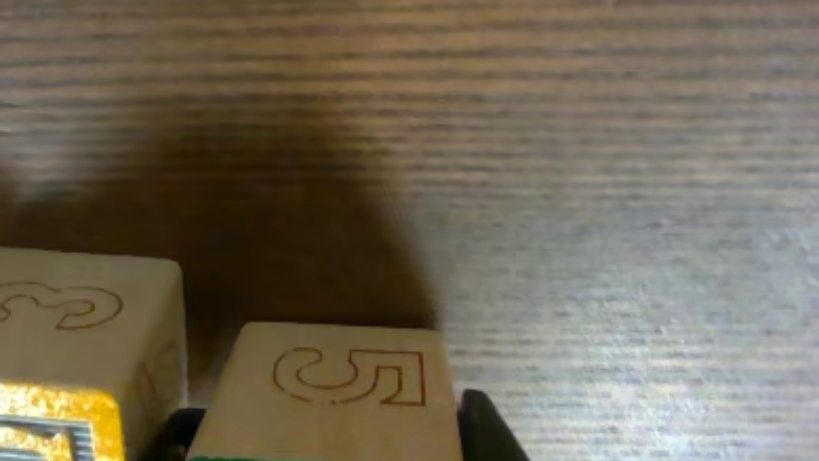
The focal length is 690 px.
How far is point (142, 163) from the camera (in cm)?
9.3
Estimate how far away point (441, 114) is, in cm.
8.8
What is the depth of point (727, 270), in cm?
9.5
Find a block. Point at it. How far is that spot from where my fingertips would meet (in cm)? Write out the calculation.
Where the fingertips would meet: at (307, 445), depth ≈ 9.5 cm
Block: at (325, 457), depth ≈ 7.6 cm
Ahead = object depth - fingertip depth = 7.6 - 9.5 = -1.9 cm
Right of the fingertips ≈ 0.2 cm
Down from the fingertips ≈ -0.5 cm
Straight-line distance = √(ahead² + right² + down²) = √((-1.9)² + 0.2² + (-0.5)²) = 2.0 cm
